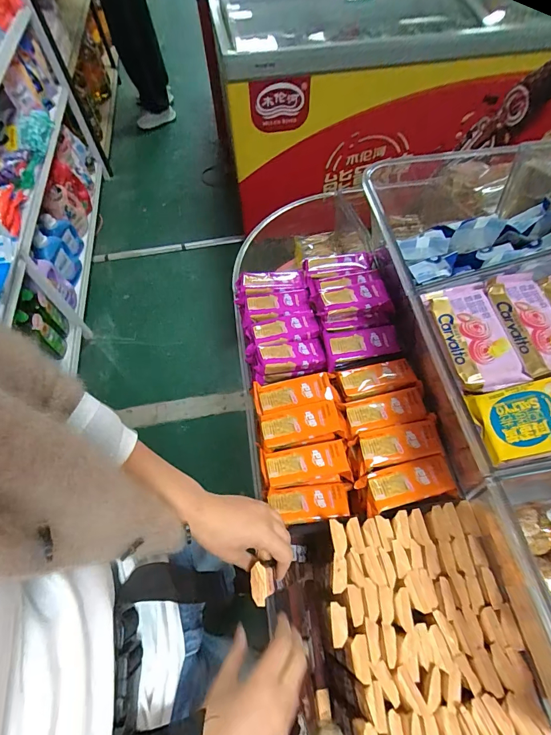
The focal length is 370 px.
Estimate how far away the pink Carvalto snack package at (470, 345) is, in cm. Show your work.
Edges: (451, 288), (499, 389)
Real size ≈ 13.3 cm
Size in the image = sqrt((499 - 451)^2 + (389 - 288)^2) = 112 px
Depth = focal length * real size / size in the image = 370 * 13.3 / 112 = 43.9 cm
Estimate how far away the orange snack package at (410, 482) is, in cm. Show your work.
Edges: (351, 500), (452, 474)
Real size ≈ 14.5 cm
Size in the image = sqrt((452 - 351)^2 + (500 - 474)^2) = 104 px
Depth = focal length * real size / size in the image = 370 * 14.5 / 104 = 51.6 cm
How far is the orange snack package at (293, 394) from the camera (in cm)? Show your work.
Edges: (253, 401), (331, 382)
Real size ≈ 12.7 cm
Size in the image = sqrt((331 - 253)^2 + (401 - 382)^2) = 80 px
Depth = focal length * real size / size in the image = 370 * 12.7 / 80 = 58.7 cm
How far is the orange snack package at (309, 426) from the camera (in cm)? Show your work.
Edges: (260, 433), (345, 417)
Real size ≈ 13.3 cm
Size in the image = sqrt((345 - 260)^2 + (433 - 417)^2) = 86 px
Depth = focal length * real size / size in the image = 370 * 13.3 / 86 = 57.2 cm
